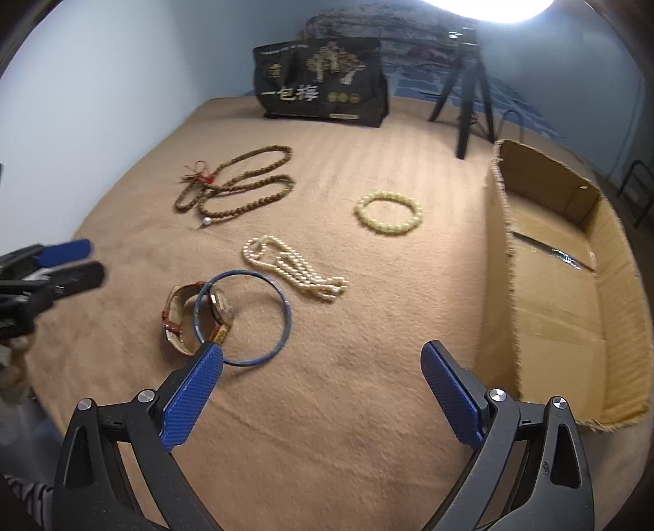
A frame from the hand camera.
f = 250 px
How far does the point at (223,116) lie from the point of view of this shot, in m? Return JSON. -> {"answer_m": 0.446}
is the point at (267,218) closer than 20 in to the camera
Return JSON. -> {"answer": true}
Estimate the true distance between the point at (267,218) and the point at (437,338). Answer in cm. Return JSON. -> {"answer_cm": 18.2}
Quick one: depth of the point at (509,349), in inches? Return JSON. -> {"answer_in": 3.5}
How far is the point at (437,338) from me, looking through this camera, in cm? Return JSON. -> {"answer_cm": 15.2}
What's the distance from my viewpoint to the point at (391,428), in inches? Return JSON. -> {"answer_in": 4.9}
